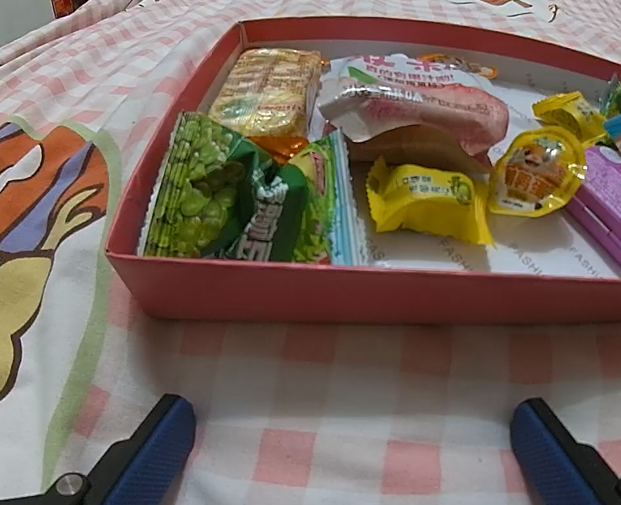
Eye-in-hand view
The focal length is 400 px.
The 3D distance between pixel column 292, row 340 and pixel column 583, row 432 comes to 9 cm.
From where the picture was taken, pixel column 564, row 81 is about 20 cm away.
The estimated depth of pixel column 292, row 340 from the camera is 11 cm.
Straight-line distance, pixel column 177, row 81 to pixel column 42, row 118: 10 cm.
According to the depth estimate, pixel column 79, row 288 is 12 cm from the camera.
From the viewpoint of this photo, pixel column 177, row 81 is 19 cm away.
